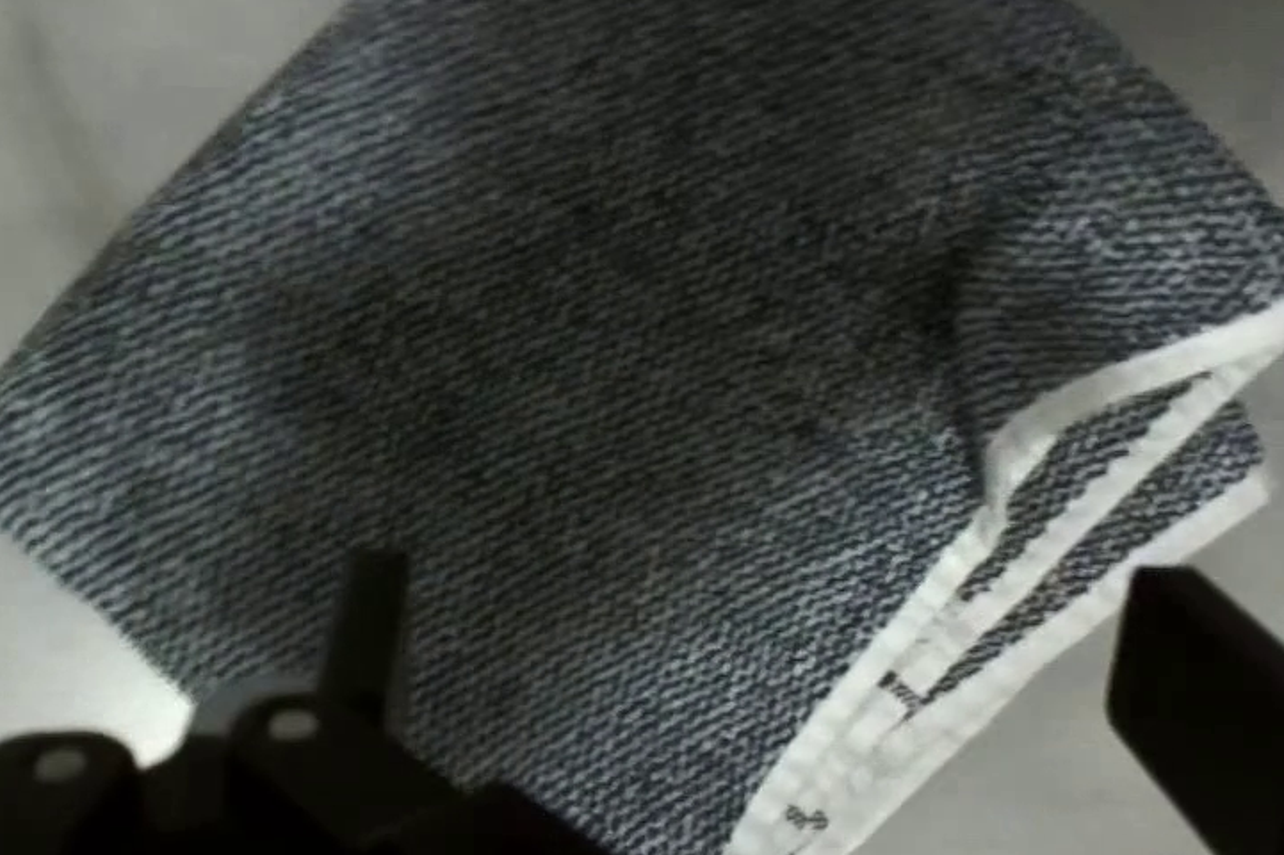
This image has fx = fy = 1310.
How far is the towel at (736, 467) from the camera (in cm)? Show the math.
Actual span ≈ 21.9 cm
Edges: (312, 43), (987, 718)
Span in pixels = sqrt((987 - 312)^2 + (718 - 43)^2) = 955 px
Depth = focal length * actual span / span in pixels = 1310 * 21.9 / 955 = 30.0 cm
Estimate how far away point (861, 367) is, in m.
0.290
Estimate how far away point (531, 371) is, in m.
0.286
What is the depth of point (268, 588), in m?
0.268
